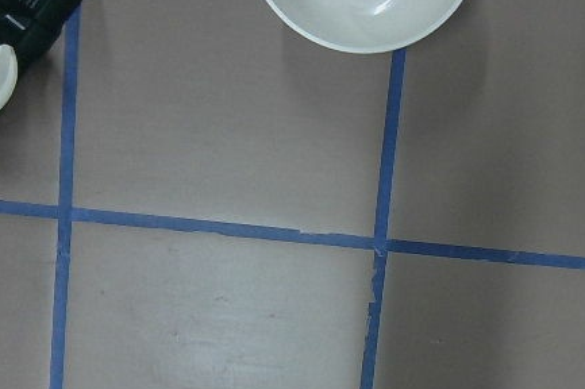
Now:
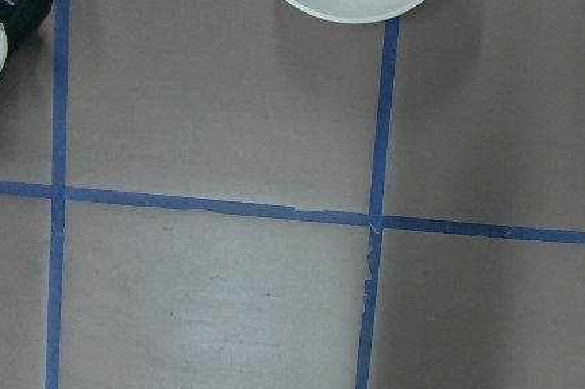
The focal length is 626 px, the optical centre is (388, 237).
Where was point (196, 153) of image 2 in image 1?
[203, 175]
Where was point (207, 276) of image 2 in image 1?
[212, 297]
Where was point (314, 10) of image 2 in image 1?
[322, 39]
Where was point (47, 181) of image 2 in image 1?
[54, 202]
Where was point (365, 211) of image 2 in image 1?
[370, 234]
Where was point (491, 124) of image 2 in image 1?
[495, 150]
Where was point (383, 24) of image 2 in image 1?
[390, 55]
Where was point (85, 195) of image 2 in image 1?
[92, 216]
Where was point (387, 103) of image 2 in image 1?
[392, 128]
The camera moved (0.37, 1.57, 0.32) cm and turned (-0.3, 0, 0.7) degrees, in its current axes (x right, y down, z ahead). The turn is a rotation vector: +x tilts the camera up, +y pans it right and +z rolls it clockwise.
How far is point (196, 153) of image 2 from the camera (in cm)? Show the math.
Match in image 1: (203, 175)
Lens distortion: small
Without the rotation = (203, 175) rotated by (0.3, 0, -0.7) degrees = (202, 174)
Shift in y = 174 - 153 = 21 px
Pixels from centre = 174 - 237 = -63 px
Depth = (focal length * move down - pixels from centre * move ahead) / shift = (626 * 1.57 - (-63) * 0.32) / 21 = (982.82 - (-20.16)) / 21 = 1002.98 / 21 = 47.8 cm
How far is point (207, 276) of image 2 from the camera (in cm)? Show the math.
Match in image 1: (212, 297)
Lens distortion: small
Without the rotation = (212, 297) rotated by (0.3, 0, -0.7) degrees = (213, 296)
Shift in y = 296 - 276 = 20 px
Pixels from centre = 296 - 237 = 59 px
Depth = (focal length * move down - pixels from centre * move ahead) / shift = (626 * 1.57 - 59 * 0.32) / 20 = (982.82 - 18.88) / 20 = 963.94 / 20 = 48.2 cm
